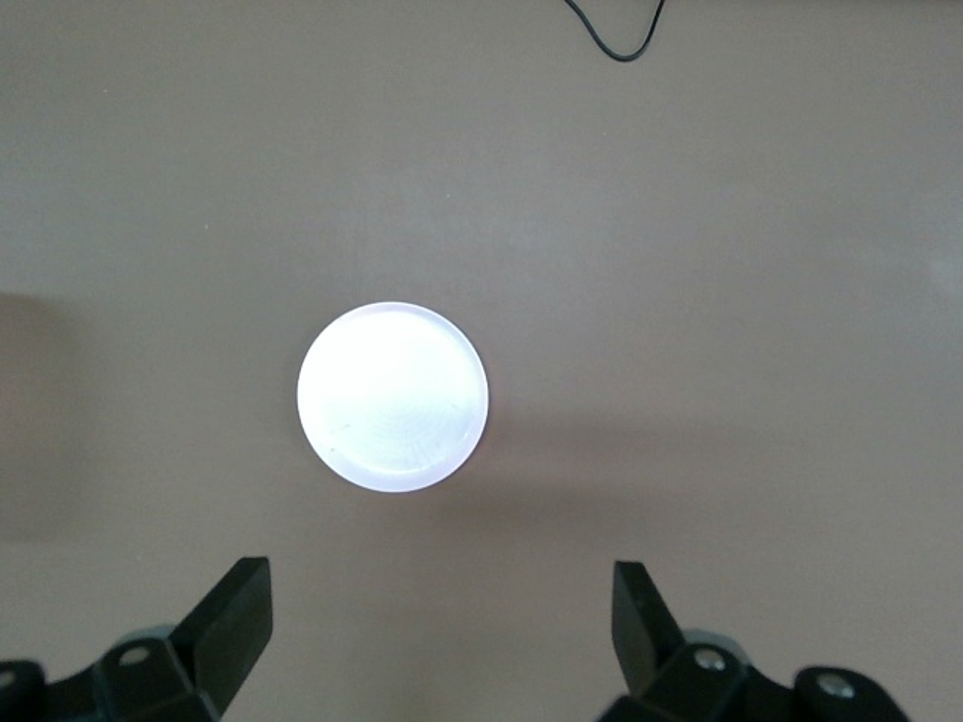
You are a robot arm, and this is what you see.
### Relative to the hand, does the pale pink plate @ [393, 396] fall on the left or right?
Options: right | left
left

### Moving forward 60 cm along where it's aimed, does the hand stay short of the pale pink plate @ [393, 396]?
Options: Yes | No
No

